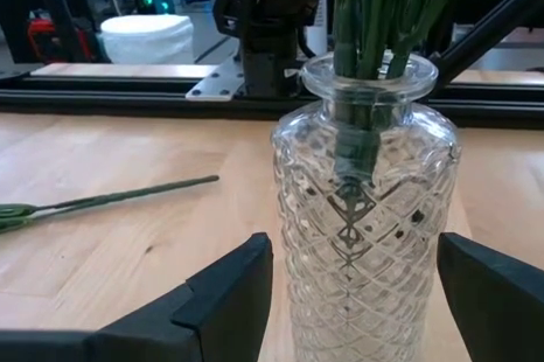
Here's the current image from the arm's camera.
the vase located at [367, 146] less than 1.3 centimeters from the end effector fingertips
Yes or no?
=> No.
